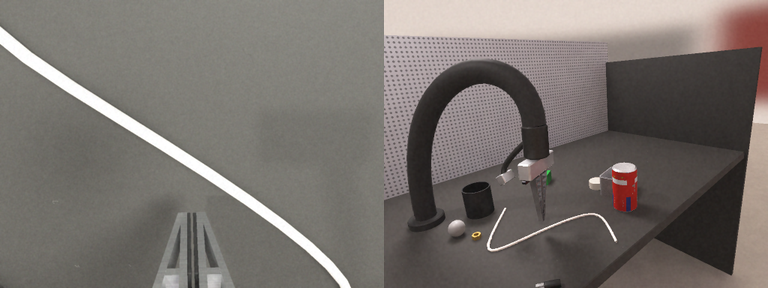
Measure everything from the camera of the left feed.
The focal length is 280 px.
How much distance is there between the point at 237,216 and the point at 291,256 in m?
0.047

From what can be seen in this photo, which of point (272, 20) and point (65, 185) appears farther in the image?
point (65, 185)

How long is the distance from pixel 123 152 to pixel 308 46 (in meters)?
0.099

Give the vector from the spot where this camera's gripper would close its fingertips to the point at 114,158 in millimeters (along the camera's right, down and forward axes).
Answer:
(-40, -26, 29)

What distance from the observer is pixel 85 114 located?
0.137 meters

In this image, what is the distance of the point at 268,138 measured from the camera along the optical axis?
0.455 ft

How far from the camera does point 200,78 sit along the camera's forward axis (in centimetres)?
12.7

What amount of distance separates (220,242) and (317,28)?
125mm

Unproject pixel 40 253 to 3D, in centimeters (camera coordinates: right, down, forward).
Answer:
(-9.6, 7.0, 18.0)

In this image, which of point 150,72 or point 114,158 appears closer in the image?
point 150,72

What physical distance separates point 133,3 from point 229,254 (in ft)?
0.480

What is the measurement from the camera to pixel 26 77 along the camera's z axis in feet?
0.426

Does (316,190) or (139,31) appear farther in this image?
(316,190)

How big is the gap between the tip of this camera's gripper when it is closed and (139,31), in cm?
8.3

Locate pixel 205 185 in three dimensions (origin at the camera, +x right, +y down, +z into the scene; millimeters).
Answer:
(7, 22, 152)

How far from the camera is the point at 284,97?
0.130 meters

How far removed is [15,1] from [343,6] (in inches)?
5.23

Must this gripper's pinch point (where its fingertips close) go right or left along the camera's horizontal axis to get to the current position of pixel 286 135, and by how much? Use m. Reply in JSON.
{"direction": "right", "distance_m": 0.046}

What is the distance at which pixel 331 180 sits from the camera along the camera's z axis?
0.148 metres

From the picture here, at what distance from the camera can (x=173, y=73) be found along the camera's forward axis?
0.416ft

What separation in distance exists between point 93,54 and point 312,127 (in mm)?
107

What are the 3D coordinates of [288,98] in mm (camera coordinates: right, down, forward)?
(44, -21, 130)

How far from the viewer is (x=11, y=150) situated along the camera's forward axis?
0.147m

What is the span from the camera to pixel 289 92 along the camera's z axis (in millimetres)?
128
